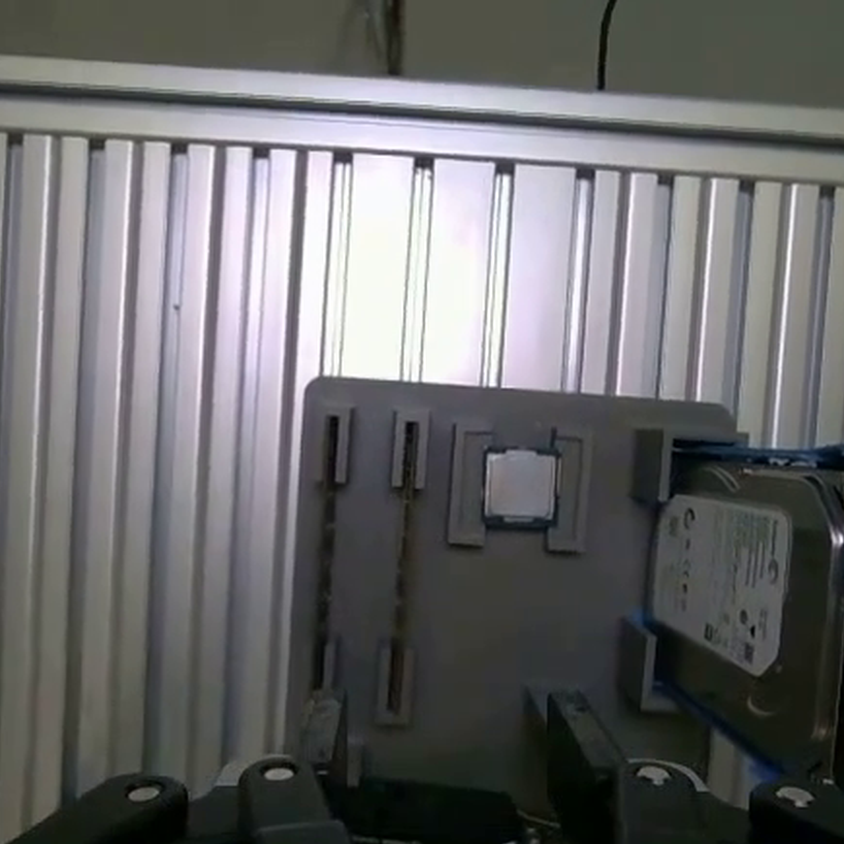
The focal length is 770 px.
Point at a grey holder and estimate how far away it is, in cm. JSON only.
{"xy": [509, 643], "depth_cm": 37.1}
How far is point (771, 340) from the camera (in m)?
0.376
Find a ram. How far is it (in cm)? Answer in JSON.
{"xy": [402, 571], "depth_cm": 36.8}
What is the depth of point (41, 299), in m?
0.370
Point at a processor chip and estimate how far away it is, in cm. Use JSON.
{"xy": [519, 487], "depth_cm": 35.6}
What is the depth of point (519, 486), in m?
0.356
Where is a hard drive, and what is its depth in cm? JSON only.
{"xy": [732, 584], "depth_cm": 28.6}
